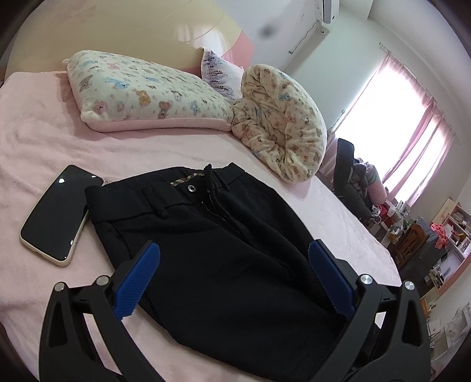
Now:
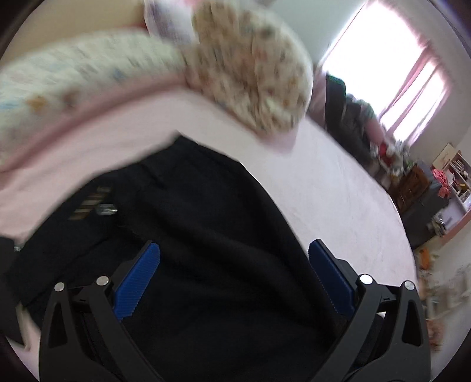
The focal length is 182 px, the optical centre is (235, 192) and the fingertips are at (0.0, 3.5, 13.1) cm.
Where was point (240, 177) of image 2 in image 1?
[273, 200]
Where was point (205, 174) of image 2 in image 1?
[252, 192]
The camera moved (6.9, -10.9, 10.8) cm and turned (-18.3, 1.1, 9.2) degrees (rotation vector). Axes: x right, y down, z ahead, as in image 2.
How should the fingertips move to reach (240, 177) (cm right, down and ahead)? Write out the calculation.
Same point in image 1: (273, 200)
Lens distortion: small
Without the rotation = (273, 200) rotated by (18.3, -1.1, -9.2) degrees = (267, 135)
Parallax in y = 135 - 177 = -42 px
Pixels from centre = 135 - 192 = -57 px
Depth = (focal length * move down - pixels from centre * move ahead) / parallax = (182 * (-10.9) - (-57) * 10.8) / (-42) = (-1983.8 - (-615.6)) / (-42) = -1368.2 / (-42) = 32.6 cm
Right of the camera = (x - centre x) * depth / focal length = (240 - 235) * 32.6 / 182 = 0.9 cm
Down from the camera = (y - centre y) * depth / focal length = (177 - 192) * 32.6 / 182 = -2.7 cm
From the fingertips = (right, down, depth) - fingertips = (0.9, -2.7, 32.6) - (0.0, 3.5, 13.1) = (0.9, -6.2, 19.5) cm
Would the fingertips close on that exact spot? no
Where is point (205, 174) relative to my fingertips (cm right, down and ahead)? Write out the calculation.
Same point in image 1: (252, 192)
Lens distortion: small
Without the rotation = (252, 192) rotated by (18.3, -1.1, -9.2) degrees = (244, 129)
Parallax in y = 129 - 174 = -45 px
Pixels from centre = 129 - 192 = -63 px
Depth = (focal length * move down - pixels from centre * move ahead) / parallax = (182 * (-10.9) - (-63) * 10.8) / (-45) = (-1983.8 - (-680.4)) / (-45) = -1303.4 / (-45) = 29.0 cm
Right of the camera = (x - centre x) * depth / focal length = (205 - 235) * 29.0 / 182 = -4.8 cm
Down from the camera = (y - centre y) * depth / focal length = (174 - 192) * 29.0 / 182 = -2.9 cm
From the fingertips = (right, down, depth) - fingertips = (-4.8, -2.9, 29.0) - (0.0, 3.5, 13.1) = (-4.8, -6.4, 15.9) cm
Would the fingertips close on that exact spot? no
